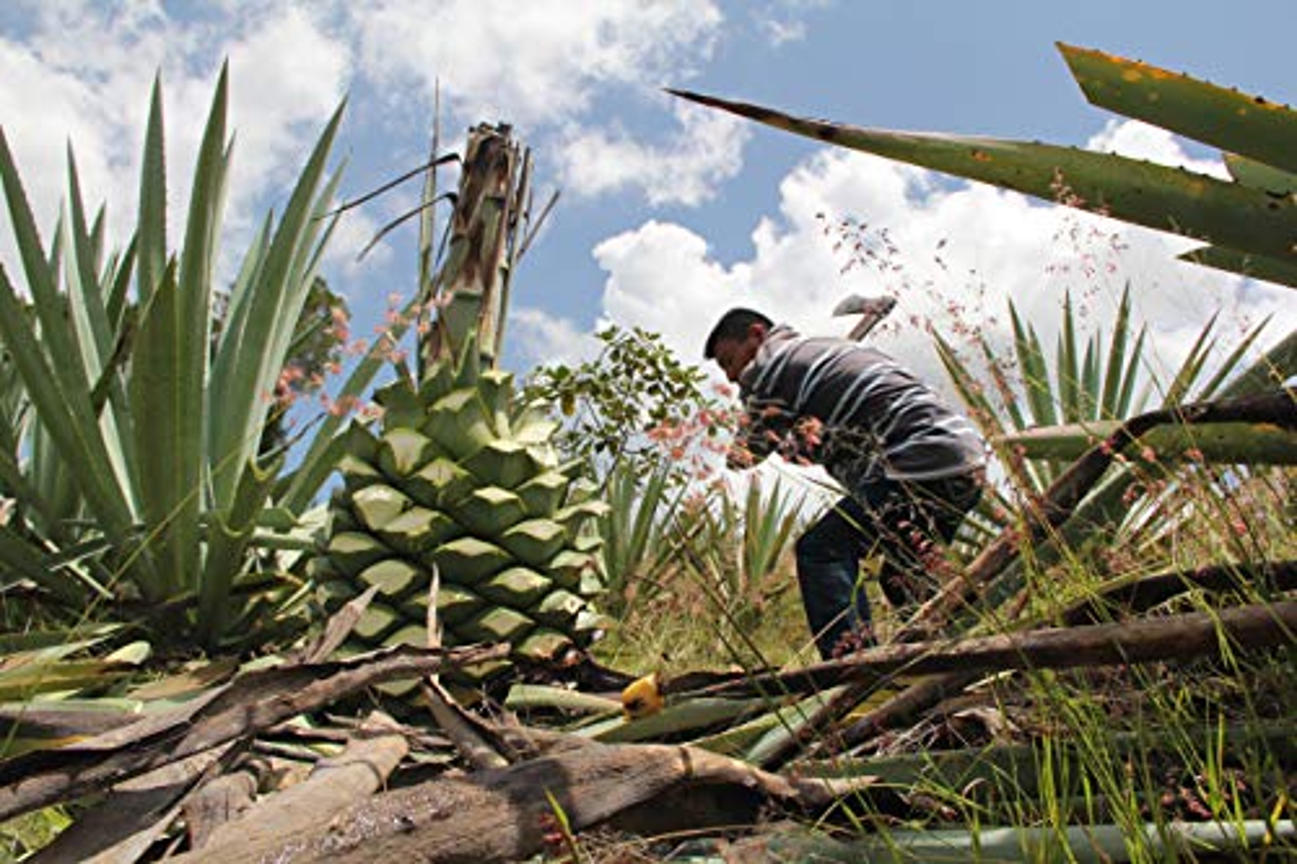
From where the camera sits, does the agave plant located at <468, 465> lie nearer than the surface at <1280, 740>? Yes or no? no
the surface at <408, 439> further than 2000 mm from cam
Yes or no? yes
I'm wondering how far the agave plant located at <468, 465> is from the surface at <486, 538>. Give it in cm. About 15.6 cm apart.
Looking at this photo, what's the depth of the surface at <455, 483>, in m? The surface at <455, 483> sits about 3.232 m away.
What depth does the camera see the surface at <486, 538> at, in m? That's 3.253 m.
